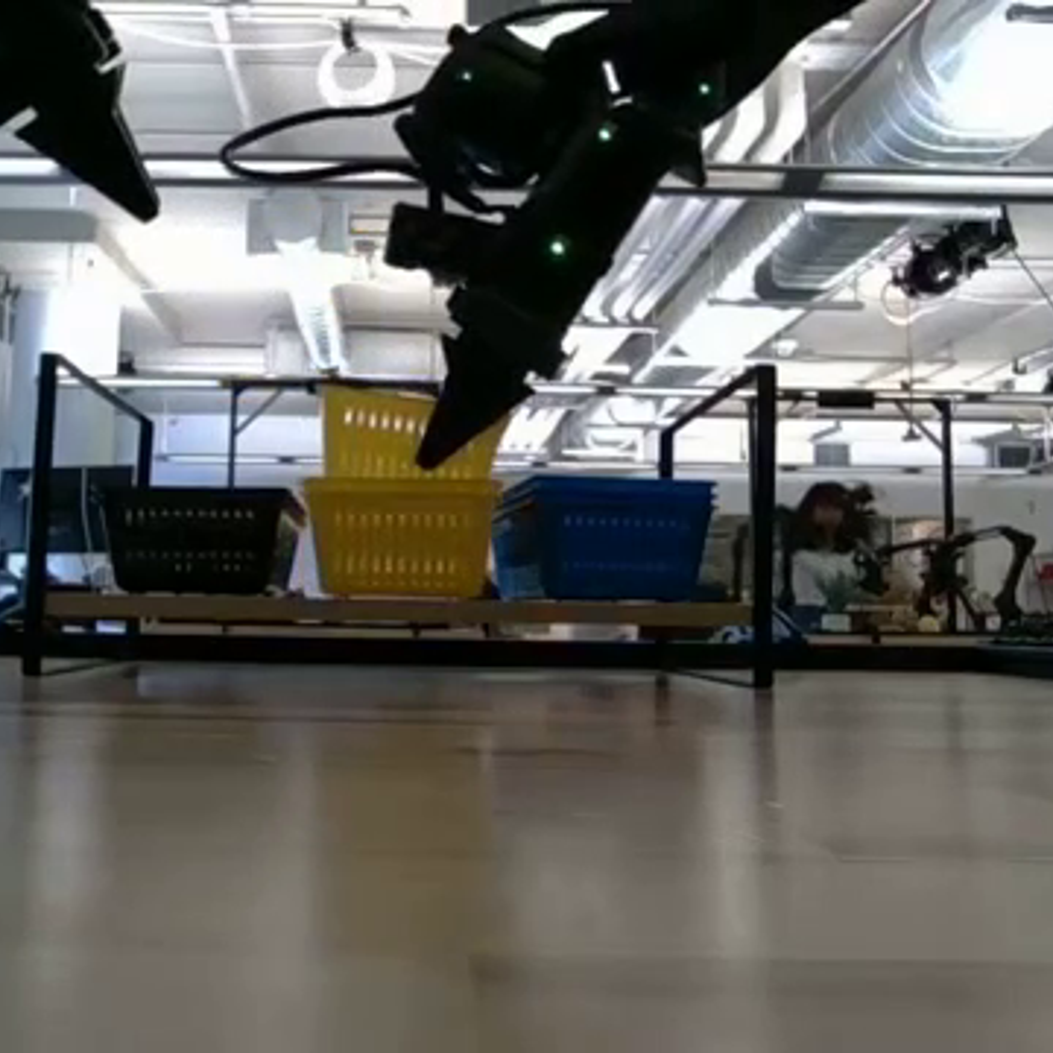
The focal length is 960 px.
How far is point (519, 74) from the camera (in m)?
0.503
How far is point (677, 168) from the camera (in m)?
0.496
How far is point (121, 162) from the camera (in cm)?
49.0
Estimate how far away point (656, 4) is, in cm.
46.4
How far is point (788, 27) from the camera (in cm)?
48.0
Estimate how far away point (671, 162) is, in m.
0.492
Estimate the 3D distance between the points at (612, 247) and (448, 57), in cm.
13.6
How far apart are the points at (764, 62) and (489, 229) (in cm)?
16.7
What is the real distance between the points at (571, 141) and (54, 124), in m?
0.260
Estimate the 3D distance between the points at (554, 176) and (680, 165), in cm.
6.4
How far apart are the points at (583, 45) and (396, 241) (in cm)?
13.3
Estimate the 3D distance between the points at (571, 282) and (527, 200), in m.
0.050
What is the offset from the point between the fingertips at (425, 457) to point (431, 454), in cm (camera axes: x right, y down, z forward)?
0.3, -0.1, -0.6
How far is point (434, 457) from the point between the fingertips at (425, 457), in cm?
0.8
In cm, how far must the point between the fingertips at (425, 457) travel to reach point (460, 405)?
4.0
